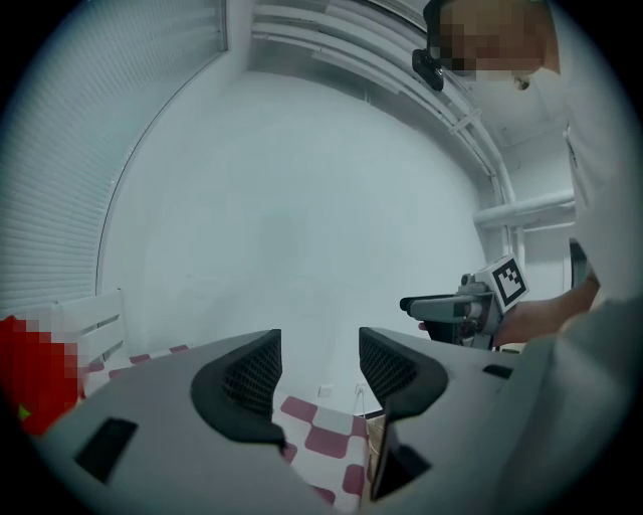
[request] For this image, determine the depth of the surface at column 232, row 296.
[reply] About 63.7 cm.
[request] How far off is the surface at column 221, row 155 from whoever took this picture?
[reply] About 63.7 cm.
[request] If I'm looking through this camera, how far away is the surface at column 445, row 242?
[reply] About 106.3 cm.
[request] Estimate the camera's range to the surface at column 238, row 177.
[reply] About 66.5 cm.
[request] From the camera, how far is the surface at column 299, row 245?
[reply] About 73.6 cm.
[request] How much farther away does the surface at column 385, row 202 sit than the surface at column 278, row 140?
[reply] About 16.6 cm.
